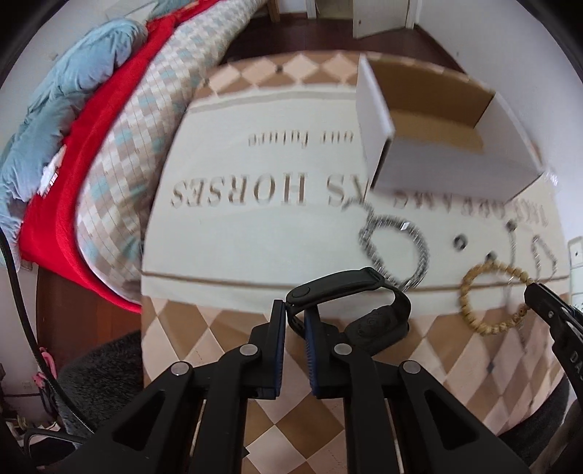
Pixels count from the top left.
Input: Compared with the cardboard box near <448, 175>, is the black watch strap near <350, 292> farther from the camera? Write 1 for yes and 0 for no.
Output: 0
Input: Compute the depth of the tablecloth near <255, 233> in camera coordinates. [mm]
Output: 190 mm.
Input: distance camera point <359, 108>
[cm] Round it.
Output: 20 cm.
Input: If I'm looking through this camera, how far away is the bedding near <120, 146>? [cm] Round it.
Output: 24 cm.
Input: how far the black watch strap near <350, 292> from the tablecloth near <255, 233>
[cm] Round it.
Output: 10 cm.
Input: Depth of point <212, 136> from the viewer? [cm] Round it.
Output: 23 cm.
